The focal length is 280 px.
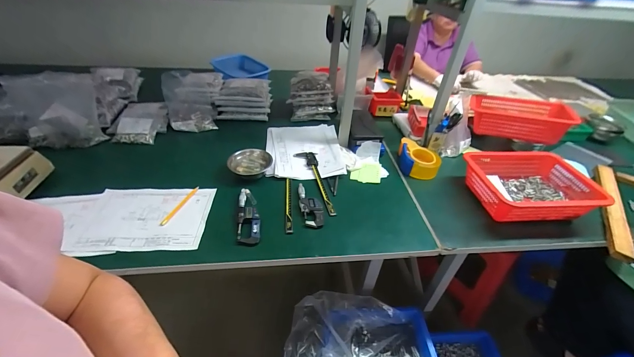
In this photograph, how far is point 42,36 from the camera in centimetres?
123.0

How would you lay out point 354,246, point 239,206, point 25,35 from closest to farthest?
1. point 354,246
2. point 239,206
3. point 25,35

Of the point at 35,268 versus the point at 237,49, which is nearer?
the point at 35,268

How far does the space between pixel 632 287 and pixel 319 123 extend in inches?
39.06

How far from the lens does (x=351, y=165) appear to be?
2.881 ft

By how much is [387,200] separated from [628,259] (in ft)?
1.766

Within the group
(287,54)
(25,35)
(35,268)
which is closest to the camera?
(35,268)

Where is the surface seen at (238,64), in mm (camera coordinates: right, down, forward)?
(-345, -500, 1256)

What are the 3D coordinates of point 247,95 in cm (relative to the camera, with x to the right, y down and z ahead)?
(-23.6, -27.9, 96.5)

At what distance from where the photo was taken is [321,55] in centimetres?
112.6

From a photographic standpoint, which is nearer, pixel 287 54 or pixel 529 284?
pixel 287 54

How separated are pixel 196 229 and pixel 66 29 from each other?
1.199 m

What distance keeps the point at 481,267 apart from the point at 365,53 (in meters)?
0.936

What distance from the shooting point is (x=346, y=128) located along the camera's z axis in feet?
3.631

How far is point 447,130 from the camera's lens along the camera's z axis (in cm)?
88.6

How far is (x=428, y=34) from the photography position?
146.4cm

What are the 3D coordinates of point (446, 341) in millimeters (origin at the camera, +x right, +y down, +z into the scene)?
(463, 583, 1021)

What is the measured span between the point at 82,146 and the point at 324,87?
763 mm

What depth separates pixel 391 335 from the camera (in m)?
0.839

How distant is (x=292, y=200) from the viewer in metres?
0.767

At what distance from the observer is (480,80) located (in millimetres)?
1338

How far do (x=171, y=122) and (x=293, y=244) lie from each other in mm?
618

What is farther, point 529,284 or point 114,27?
point 529,284
